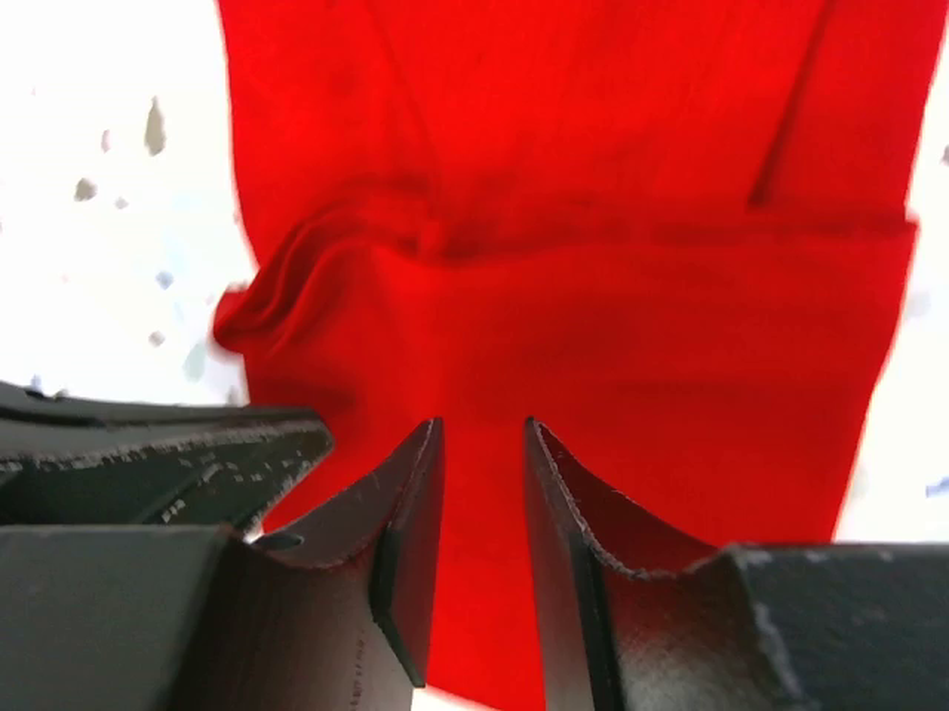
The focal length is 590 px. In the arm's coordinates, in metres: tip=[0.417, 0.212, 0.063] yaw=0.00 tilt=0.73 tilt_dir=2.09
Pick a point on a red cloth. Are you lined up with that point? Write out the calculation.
Red cloth: at (604, 218)
Going straight down, the gripper lands at: (531, 394)
Gap right in the picture ≈ 0.021 m
Gap up in the picture ≈ 0.053 m
Picture right, in the arm's axes = (cos(yaw), sin(yaw)) = (cos(0.00), sin(0.00)) = (1.000, 0.000)
Picture up, in the arm's axes = (-sin(yaw), cos(yaw)) = (0.000, 1.000)
Move = gap right · picture right + gap up · picture up = 0.021 · (1.000, 0.000) + 0.053 · (0.000, 1.000) = (0.021, 0.053) m
Target = tip + move = (0.417, 0.212) + (0.021, 0.053) = (0.438, 0.265) m
Distance to move = √(0.021² + 0.053²) = 0.057 m
Lined up (within 0.02 m)? 0.057 ≥ 0.02, so no
